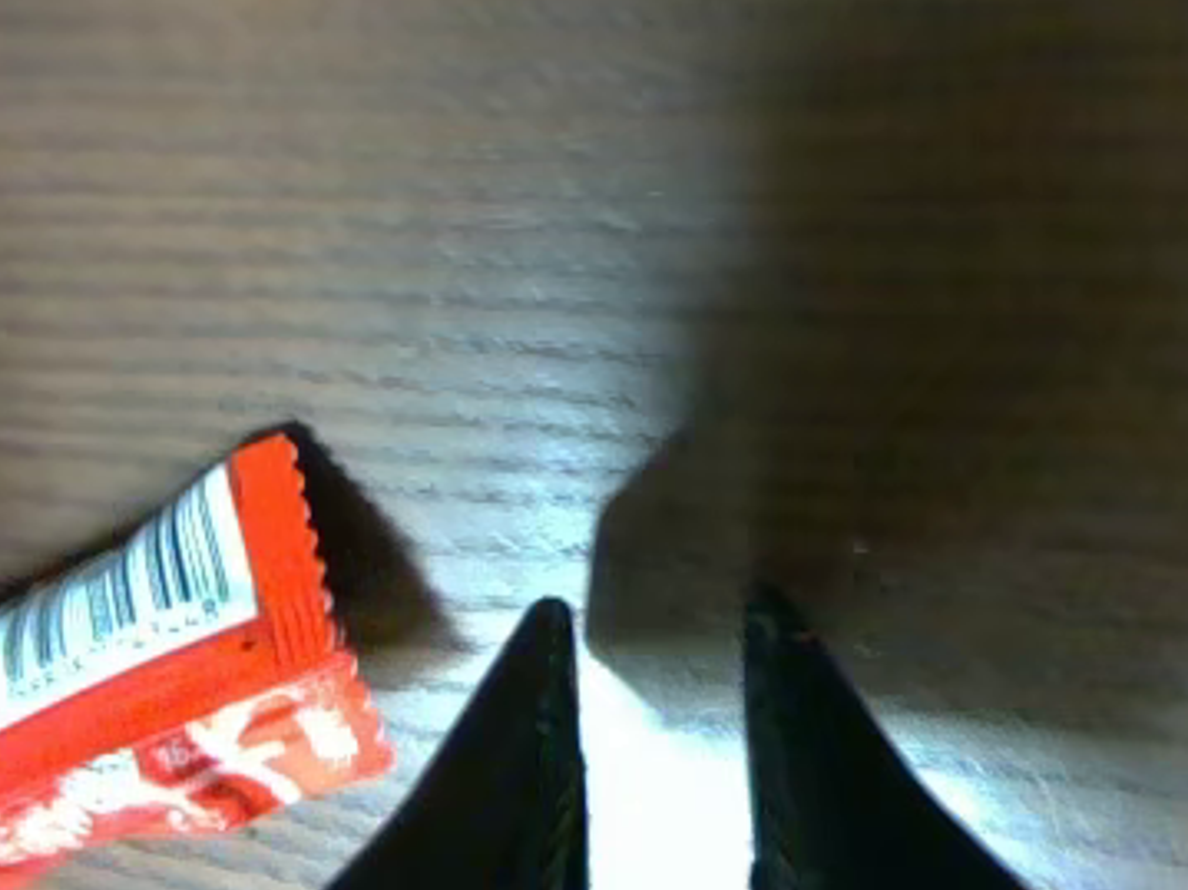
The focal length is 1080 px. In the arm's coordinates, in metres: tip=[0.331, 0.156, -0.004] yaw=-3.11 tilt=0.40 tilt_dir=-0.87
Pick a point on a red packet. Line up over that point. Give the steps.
Red packet: at (147, 706)
Where the gripper would land: (649, 651)
Gap right in the picture ~ -0.048 m
Gap up in the picture ~ -0.007 m
Picture right, in the arm's axes = (cos(yaw), sin(yaw)) = (cos(-3.11), sin(-3.11)) = (-1.000, -0.032)
Picture up, in the arm's axes = (-sin(yaw), cos(yaw)) = (0.032, -1.000)
Move = gap right * picture right + gap up * picture up = -0.048 * (-1.000, -0.032) + (-0.007) * (0.032, -1.000) = (0.048, 0.009) m
New position = tip + move = (0.331, 0.156) + (0.048, 0.009) = (0.379, 0.165) m
Distance to move = sqrt(0.048**2 + 0.009**2) = 0.049 m
Lined up before moving (within 0.02 m)? 0.049 >= 0.02, so no
